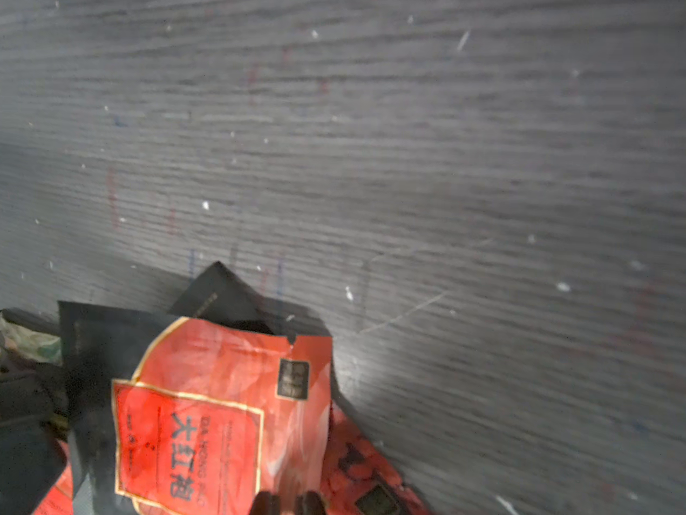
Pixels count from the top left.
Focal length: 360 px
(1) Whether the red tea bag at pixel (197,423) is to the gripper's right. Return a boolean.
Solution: False
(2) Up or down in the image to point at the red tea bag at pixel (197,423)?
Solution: Per the wrist feed, pointing the jaws at the red tea bag at pixel (197,423) needs a move up.
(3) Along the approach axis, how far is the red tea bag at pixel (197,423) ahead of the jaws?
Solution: The gripper's remaining advance to be level with the red tea bag at pixel (197,423) is 1.2 cm.
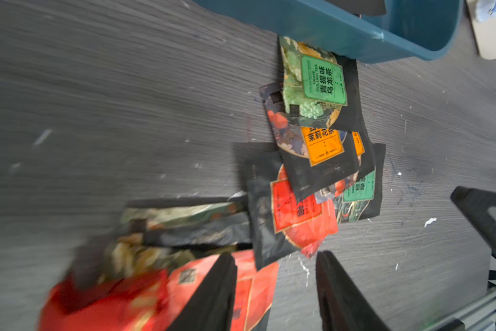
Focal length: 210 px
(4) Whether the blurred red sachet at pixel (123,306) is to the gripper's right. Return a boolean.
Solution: False
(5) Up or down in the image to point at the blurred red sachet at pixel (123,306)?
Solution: Per the wrist feed, pointing the jaws at the blurred red sachet at pixel (123,306) needs a move down.
